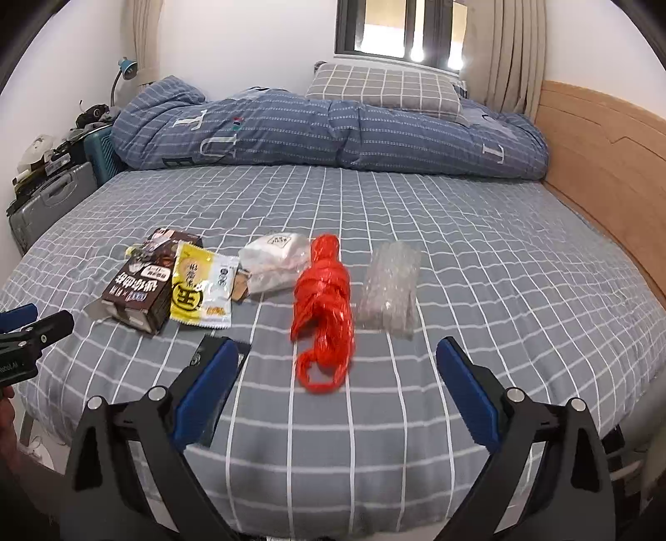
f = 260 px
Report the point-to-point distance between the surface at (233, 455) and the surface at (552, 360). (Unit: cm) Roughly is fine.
Approximately 37 cm

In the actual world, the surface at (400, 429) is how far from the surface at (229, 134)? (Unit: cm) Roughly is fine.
Approximately 89 cm

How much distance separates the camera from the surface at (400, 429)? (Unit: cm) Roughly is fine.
Approximately 19 cm

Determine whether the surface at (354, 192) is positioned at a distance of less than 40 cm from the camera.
No

